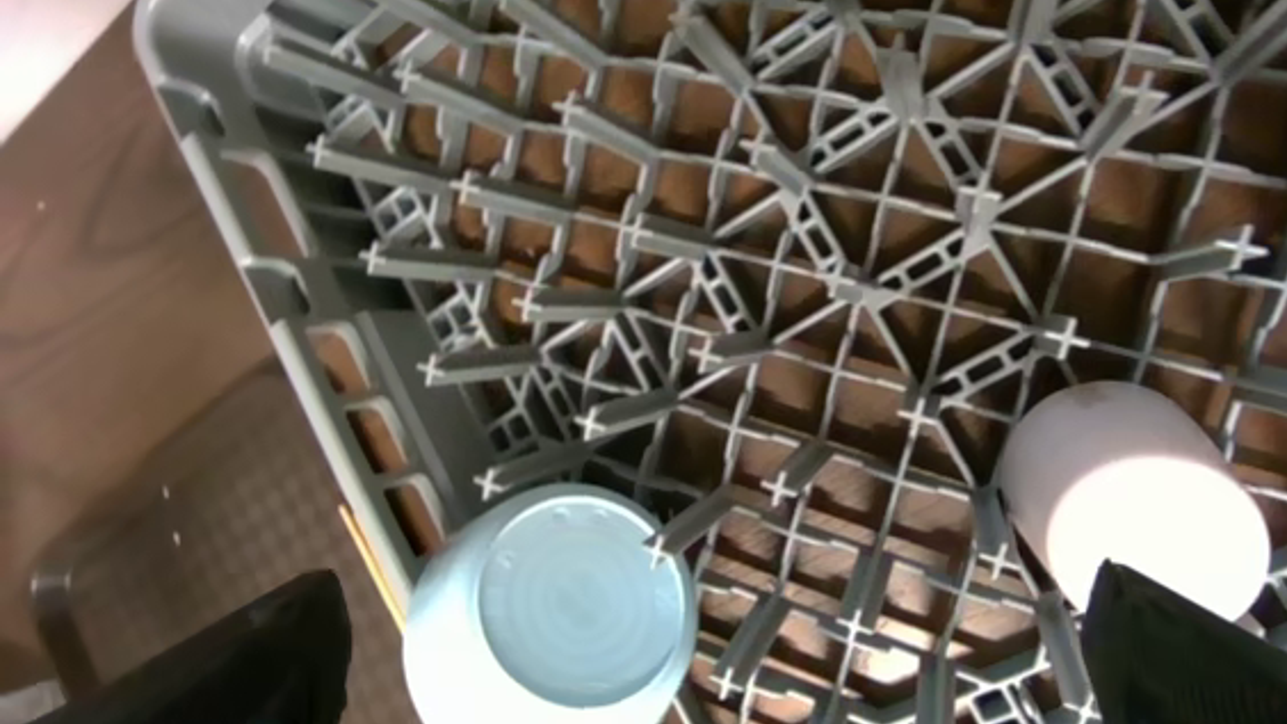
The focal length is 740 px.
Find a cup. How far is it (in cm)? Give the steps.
Location: (1123, 492)
Endpoints: (1052, 574), (1217, 452)
Size in the image = sqrt((1217 - 1052)**2 + (574 - 452)**2) = 205 px
Real size ~ 5.8 cm
Depth = focal length * real size / size in the image = 740 * 5.8 / 205 = 20.9 cm
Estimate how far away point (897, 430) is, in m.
0.329
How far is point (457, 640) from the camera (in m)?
0.261
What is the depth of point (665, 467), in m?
0.363
